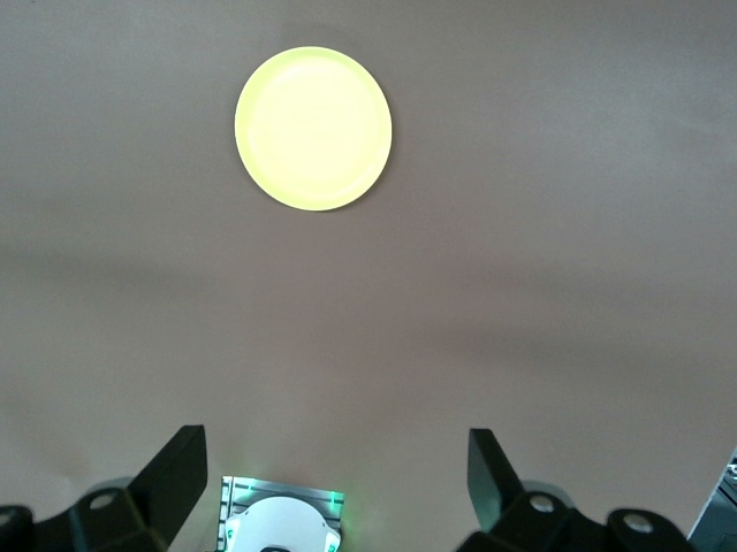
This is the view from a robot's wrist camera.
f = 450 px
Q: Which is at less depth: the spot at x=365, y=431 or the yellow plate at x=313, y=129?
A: the yellow plate at x=313, y=129
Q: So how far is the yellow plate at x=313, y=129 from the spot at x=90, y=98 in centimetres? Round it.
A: around 27 centimeters
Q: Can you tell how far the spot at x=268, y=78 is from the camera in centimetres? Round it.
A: around 52 centimeters
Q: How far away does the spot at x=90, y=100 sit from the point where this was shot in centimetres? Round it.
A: around 53 centimeters
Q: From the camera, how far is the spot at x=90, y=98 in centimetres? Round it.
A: around 53 centimeters
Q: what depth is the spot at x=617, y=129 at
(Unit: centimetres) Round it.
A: around 54 centimeters
